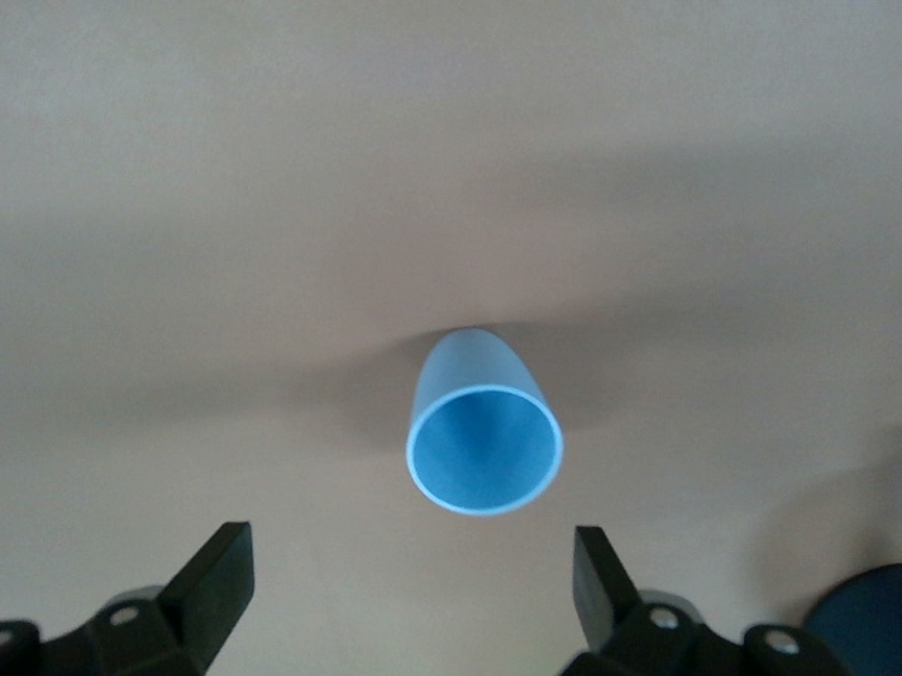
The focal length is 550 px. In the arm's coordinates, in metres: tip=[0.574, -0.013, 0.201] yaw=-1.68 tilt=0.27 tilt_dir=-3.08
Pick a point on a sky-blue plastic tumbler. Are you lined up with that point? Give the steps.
Sky-blue plastic tumbler: at (484, 421)
Where the gripper would land: (419, 315)
Error right in the picture ≈ 0.041 m
Error up in the picture ≈ -0.068 m
Picture right, in the arm's axes = (cos(yaw), sin(yaw)) = (cos(-1.68), sin(-1.68)) = (-0.109, -0.994)
Picture up, in the arm's axes = (-sin(yaw), cos(yaw)) = (0.994, -0.109)
Move = error right * picture right + error up * picture up = 0.041 * (-0.109, -0.994) + (-0.068) * (0.994, -0.109) = (-0.072, -0.033) m
New position = tip + move = (0.574, -0.013) + (-0.072, -0.033) = (0.502, -0.046) m
Distance to move = sqrt((-0.072)^2 + (-0.033)^2) = 0.079 m
Lined up (within 0.02 m)? 0.079 >= 0.02, so no
